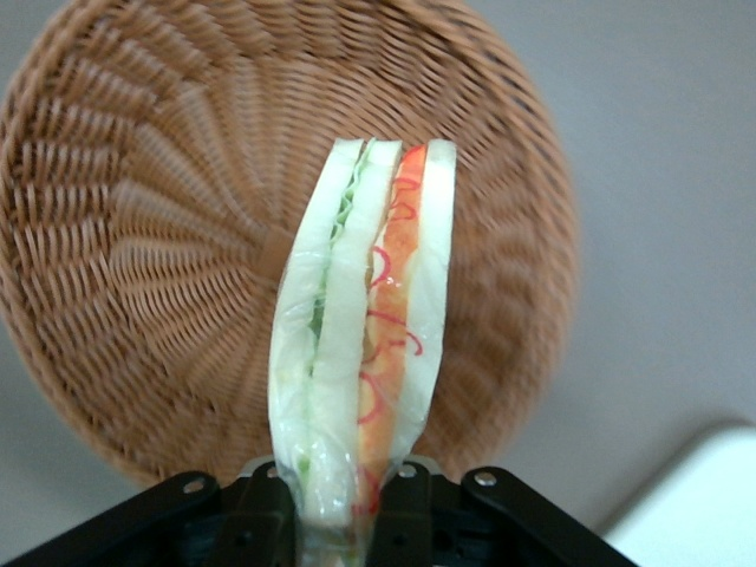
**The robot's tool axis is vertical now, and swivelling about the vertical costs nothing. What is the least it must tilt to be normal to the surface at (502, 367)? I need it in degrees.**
Approximately 64 degrees.

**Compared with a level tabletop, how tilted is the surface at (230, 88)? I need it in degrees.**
Approximately 5 degrees.

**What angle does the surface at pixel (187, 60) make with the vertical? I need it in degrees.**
Approximately 35 degrees.

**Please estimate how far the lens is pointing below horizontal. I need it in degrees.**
Approximately 78 degrees.

